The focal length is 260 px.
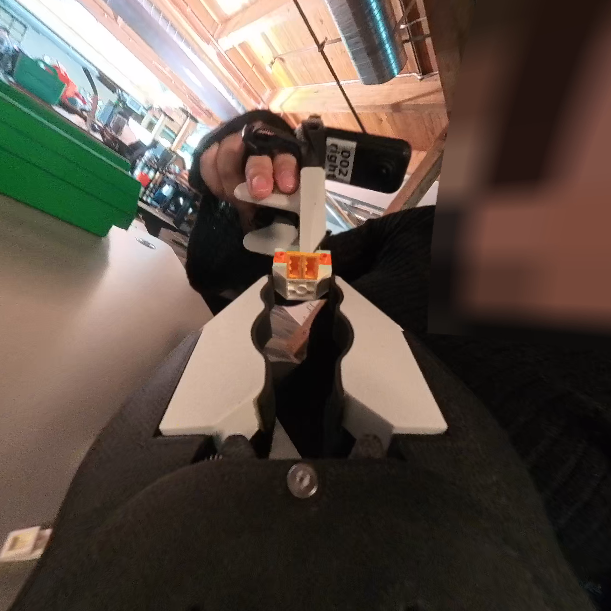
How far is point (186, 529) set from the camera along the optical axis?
0.144 ft

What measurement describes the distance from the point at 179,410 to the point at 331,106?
16.409ft

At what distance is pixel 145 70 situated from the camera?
4.729 m

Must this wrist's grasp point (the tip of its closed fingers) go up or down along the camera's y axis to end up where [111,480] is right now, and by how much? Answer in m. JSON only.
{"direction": "down", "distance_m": 0.052}

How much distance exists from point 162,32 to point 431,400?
6.442 m

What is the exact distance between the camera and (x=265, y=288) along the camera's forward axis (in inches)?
4.70

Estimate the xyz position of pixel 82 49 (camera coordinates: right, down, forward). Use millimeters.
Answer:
(-3689, -4243, 4243)

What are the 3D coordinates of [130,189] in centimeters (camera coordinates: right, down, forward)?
(-24.3, -16.1, 35.7)

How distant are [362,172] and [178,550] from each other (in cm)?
27.2

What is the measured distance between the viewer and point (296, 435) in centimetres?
25.5

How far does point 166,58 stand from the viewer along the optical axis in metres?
4.372

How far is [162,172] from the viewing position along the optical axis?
4720 mm

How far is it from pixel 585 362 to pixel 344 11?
9.540 ft

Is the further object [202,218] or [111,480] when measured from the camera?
[202,218]

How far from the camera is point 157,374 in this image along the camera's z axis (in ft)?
0.251

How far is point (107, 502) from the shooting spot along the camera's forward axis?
5.0 cm

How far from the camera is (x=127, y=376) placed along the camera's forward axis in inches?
7.56

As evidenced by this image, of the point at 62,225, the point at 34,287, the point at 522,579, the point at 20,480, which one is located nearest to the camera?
the point at 522,579

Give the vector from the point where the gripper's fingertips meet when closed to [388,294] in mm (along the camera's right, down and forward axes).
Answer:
(89, 4, 125)

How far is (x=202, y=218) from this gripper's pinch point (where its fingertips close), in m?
0.169

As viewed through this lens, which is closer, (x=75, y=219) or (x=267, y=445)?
(x=267, y=445)

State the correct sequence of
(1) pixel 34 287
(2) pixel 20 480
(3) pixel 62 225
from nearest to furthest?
(2) pixel 20 480 < (1) pixel 34 287 < (3) pixel 62 225

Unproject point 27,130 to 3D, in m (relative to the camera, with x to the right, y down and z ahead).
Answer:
(-0.308, -0.194, 0.284)

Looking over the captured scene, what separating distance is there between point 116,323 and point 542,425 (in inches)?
13.17

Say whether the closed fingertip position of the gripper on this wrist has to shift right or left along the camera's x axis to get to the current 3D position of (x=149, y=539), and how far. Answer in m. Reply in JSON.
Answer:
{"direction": "left", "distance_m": 0.026}

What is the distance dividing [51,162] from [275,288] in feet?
1.214

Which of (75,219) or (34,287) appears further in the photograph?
(75,219)
